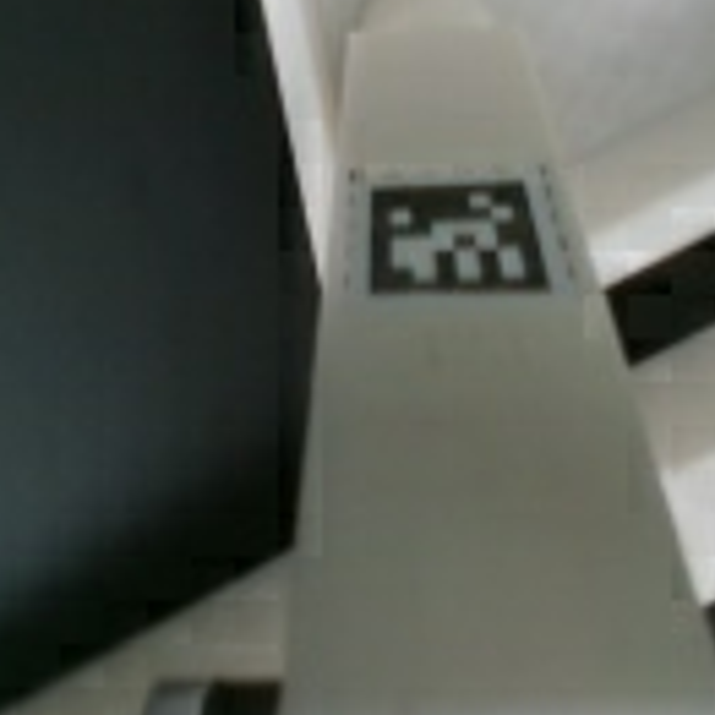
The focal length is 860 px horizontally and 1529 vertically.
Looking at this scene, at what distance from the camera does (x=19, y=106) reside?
19.1 centimetres

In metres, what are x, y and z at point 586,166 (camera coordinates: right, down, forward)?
(0.052, -0.024, 0.190)

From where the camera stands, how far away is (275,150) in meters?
0.193

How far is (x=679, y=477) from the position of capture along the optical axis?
17.8 cm

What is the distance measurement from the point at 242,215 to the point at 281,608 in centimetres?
5.3

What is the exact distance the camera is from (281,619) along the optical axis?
0.203 metres

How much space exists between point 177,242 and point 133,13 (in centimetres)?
3.0

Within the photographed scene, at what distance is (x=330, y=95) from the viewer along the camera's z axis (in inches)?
7.11

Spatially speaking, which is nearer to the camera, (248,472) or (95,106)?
(95,106)

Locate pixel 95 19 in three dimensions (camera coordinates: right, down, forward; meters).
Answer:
(-0.056, -0.041, 0.187)

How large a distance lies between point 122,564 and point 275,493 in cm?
3.9

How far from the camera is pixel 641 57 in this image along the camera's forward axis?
0.609ft

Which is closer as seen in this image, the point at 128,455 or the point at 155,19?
the point at 155,19

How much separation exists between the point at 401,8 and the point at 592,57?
0.149 feet

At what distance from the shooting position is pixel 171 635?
21.3 centimetres

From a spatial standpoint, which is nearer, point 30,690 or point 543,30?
point 543,30

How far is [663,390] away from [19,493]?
0.496 feet

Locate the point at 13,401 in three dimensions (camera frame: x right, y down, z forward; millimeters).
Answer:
(-79, 5, 207)

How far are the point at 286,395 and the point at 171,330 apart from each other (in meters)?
0.028

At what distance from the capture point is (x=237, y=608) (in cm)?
21.0

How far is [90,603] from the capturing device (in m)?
0.219
